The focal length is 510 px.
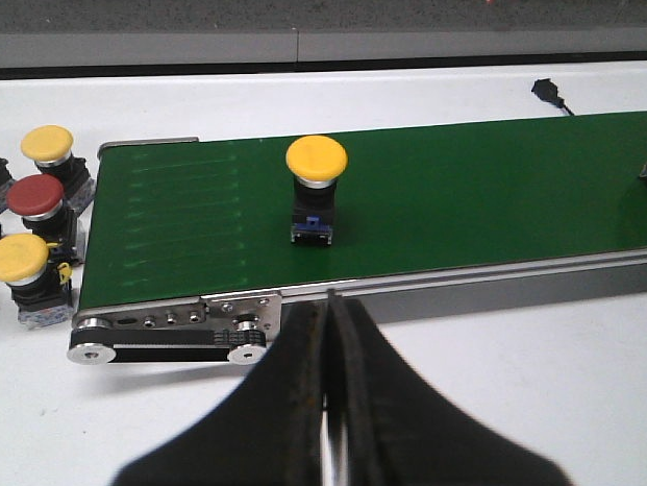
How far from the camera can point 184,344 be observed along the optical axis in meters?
0.337

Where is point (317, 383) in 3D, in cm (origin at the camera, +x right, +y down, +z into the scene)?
(-0.1, 2.2, 8.3)

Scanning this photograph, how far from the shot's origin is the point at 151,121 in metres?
0.536

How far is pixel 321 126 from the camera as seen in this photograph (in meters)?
0.553

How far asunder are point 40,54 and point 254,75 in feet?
0.751

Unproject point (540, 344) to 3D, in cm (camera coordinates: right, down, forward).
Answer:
(17.2, 8.0, 41.5)

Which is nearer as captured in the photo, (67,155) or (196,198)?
(196,198)

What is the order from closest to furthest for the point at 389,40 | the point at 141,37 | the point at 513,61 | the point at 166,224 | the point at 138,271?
1. the point at 138,271
2. the point at 166,224
3. the point at 141,37
4. the point at 389,40
5. the point at 513,61

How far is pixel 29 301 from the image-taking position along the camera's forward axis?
36.7 cm

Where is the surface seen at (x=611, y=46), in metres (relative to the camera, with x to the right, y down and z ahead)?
(0.368, -0.252, 0.653)

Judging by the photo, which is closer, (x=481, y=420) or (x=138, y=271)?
(x=138, y=271)

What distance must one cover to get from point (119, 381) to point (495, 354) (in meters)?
0.282

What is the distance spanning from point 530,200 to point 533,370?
0.432ft

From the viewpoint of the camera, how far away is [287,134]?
21.29 inches

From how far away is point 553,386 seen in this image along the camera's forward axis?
1.296ft

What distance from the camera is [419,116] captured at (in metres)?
0.573

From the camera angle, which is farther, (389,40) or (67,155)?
(389,40)

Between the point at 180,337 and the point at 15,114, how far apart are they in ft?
1.153

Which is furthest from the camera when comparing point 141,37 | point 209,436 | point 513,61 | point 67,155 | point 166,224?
point 513,61

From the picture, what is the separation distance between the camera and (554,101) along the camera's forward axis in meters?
0.598

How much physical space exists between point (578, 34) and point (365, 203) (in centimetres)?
42.9

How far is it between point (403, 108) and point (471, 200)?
0.210m

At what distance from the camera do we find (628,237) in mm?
394
